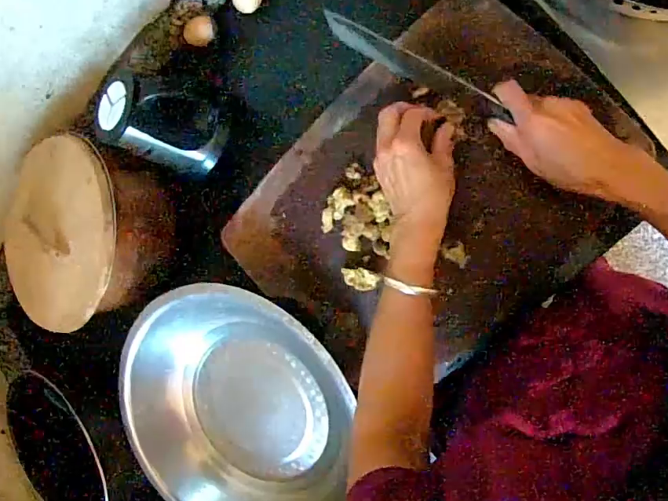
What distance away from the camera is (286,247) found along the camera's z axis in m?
0.558

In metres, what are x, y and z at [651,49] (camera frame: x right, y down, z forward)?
(0.447, -0.300, 0.542)

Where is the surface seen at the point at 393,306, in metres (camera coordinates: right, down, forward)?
(0.050, 0.048, 0.409)

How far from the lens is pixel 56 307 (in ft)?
1.848

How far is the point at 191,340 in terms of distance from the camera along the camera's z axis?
58.5cm

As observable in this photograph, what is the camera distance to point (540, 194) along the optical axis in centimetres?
45.2

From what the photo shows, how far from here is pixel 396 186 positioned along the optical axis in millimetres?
429

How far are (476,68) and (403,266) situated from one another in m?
0.228

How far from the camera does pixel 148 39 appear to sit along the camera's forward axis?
23.04 inches

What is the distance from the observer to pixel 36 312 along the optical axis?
572 mm

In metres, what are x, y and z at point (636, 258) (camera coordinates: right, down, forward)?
(0.847, 0.027, 1.164)

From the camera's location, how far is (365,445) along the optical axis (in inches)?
14.76

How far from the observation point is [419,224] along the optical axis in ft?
1.393
